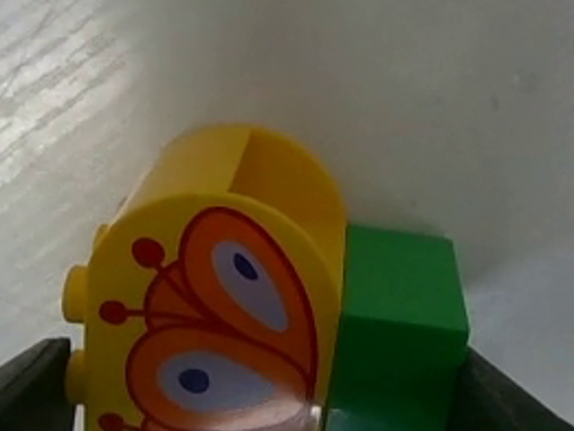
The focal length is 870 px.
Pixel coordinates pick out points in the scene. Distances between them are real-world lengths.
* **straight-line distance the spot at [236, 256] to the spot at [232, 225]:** 0.2 in
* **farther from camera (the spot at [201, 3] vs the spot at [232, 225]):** the spot at [201, 3]
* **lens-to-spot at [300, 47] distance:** 5.7 in
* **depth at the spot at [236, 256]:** 4.6 in
